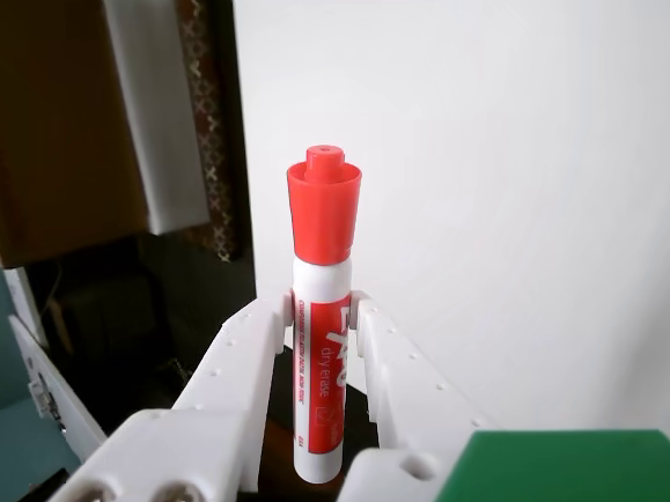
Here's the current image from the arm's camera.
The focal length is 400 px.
Which of the two, the point at (580, 175) or the point at (149, 200), is further from the camera?
A. the point at (149, 200) B. the point at (580, 175)

A

how far is it the point at (637, 369) to the point at (580, 175)
A. 515 mm B. 258 mm C. 129 mm

C

The point at (201, 113) — depth?
A. 94 mm B. 398 mm C. 816 mm D. 194 mm

C

The point at (479, 124) to the point at (149, 200), how far?
A. 2053 mm B. 424 mm C. 1213 mm D. 717 mm

D

I need the actual distance from the point at (556, 149) to the point at (201, 113), not the on-screen one.
A. 726 mm B. 395 mm C. 1334 mm D. 215 mm

A

I'd like the distance from the camera to the point at (637, 369).
A. 260 mm B. 1251 mm C. 2744 mm D. 571 mm

A

Is it more than 400 mm from the camera to the point at (556, 149)?
A. Yes B. No

B

